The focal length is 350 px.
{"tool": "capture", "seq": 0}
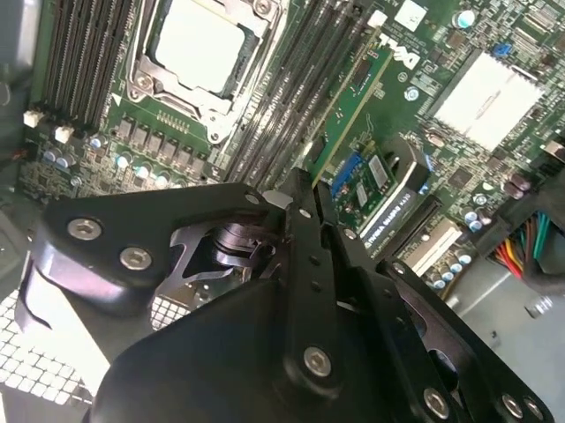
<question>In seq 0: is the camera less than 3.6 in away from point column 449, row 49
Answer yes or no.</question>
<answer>No.</answer>
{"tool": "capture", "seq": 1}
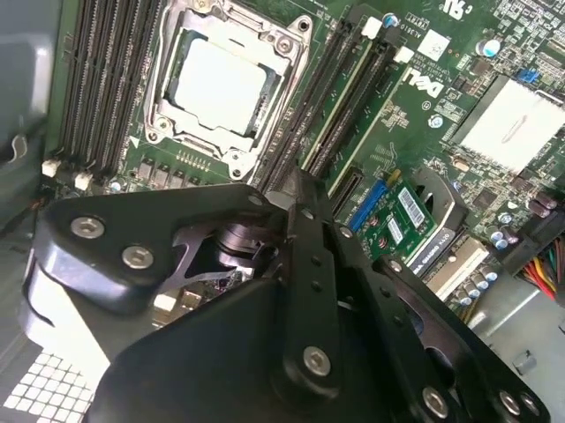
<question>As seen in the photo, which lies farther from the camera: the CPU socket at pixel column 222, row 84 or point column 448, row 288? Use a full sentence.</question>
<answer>Depth comparison of the CPU socket at pixel column 222, row 84 and point column 448, row 288: the farther is point column 448, row 288.</answer>
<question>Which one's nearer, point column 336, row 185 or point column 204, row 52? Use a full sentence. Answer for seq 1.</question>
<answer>Of point column 336, row 185 and point column 204, row 52, the shallower in depth is point column 204, row 52.</answer>
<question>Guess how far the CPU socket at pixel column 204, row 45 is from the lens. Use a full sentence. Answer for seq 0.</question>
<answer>The distance between the camera and the CPU socket at pixel column 204, row 45 comes out to 7.7 in.</answer>
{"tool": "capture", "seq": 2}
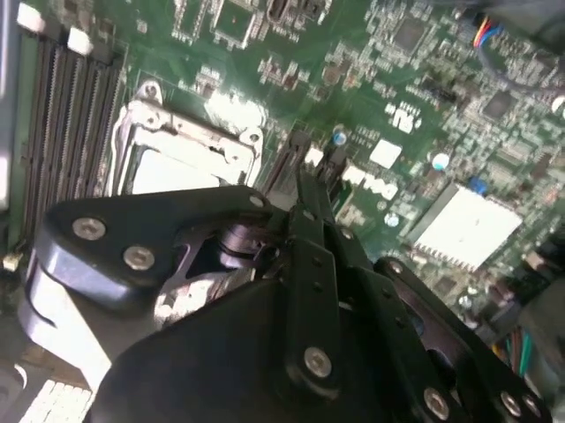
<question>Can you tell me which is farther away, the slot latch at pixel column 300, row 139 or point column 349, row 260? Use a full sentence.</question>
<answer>Of the pair the slot latch at pixel column 300, row 139 and point column 349, row 260, the one farther out is the slot latch at pixel column 300, row 139.</answer>
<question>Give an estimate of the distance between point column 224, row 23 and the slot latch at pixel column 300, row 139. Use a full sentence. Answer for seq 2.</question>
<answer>The real-world distance between point column 224, row 23 and the slot latch at pixel column 300, row 139 is approximately 2.5 in.</answer>
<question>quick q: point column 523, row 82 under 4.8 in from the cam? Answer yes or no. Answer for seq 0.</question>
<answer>No.</answer>
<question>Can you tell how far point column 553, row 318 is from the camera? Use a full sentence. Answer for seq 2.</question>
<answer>The image puts point column 553, row 318 at a depth of 7.4 in.</answer>
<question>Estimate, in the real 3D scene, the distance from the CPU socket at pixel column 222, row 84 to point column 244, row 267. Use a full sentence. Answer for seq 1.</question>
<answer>The real-world distance between the CPU socket at pixel column 222, row 84 and point column 244, row 267 is approximately 4.7 in.</answer>
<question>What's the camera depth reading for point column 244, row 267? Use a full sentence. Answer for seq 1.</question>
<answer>The distance between the camera and point column 244, row 267 comes out to 4.5 in.</answer>
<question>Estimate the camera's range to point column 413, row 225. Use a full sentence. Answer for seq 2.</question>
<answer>The estimated depth of point column 413, row 225 from the camera is 8.2 in.</answer>
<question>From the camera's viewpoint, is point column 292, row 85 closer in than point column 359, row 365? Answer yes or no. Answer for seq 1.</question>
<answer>No.</answer>
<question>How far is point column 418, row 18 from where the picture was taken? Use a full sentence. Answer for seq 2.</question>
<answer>The scene depth at point column 418, row 18 is 6.0 in.</answer>
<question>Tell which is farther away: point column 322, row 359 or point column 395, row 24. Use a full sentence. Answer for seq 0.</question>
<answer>Of the two, point column 322, row 359 and point column 395, row 24, the farther is point column 395, row 24.</answer>
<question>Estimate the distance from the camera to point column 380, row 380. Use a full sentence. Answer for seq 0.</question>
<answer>Point column 380, row 380 appears at a camera distance of 2.9 in.</answer>
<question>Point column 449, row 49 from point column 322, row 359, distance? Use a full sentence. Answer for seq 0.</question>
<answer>The 3D distance between point column 449, row 49 and point column 322, row 359 comes to 7.6 in.</answer>
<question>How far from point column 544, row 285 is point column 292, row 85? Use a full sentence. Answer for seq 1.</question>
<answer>In the real scene, point column 292, row 85 and point column 544, row 285 are separated by 7.7 in, point to point.</answer>
